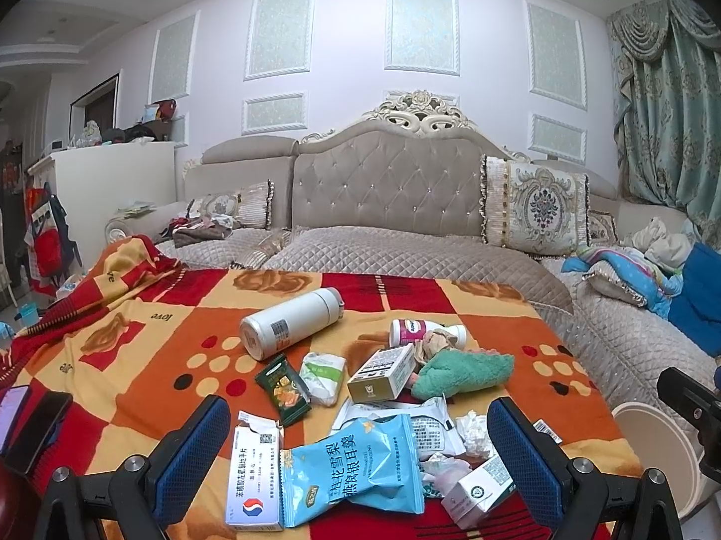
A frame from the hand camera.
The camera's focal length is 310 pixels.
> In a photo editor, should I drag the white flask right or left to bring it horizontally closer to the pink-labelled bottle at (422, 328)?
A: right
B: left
A: right
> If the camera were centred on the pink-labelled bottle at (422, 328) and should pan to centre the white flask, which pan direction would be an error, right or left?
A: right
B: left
A: right
